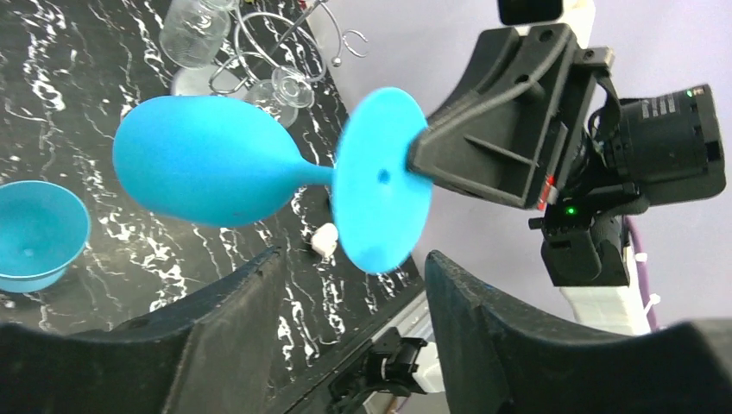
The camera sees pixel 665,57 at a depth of 51cm.
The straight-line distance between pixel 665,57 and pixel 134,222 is 77cm.
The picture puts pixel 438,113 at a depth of 19cm.
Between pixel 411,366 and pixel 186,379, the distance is 59cm.
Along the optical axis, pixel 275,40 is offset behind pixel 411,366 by 18cm.
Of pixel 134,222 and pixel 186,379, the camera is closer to pixel 186,379.
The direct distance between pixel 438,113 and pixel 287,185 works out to 8cm.
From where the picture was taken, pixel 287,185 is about 18cm away.
